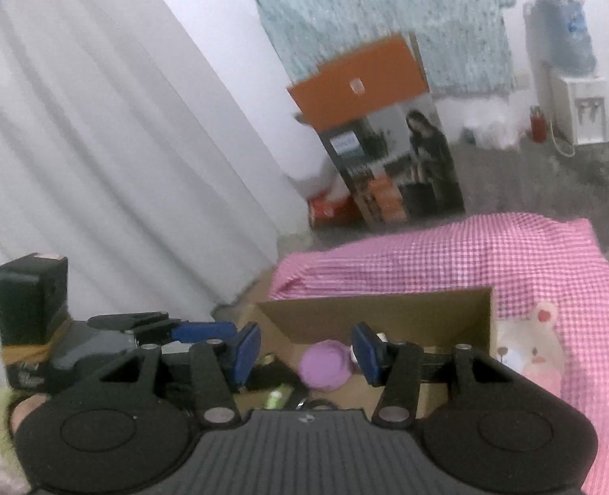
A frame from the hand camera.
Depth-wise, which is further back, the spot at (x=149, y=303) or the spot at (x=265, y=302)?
The spot at (x=149, y=303).
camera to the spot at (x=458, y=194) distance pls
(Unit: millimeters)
1021 mm.
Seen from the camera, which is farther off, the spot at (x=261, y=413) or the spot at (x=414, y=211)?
The spot at (x=414, y=211).
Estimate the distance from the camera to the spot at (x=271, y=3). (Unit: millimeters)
1160 mm.
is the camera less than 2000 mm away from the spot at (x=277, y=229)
Yep.
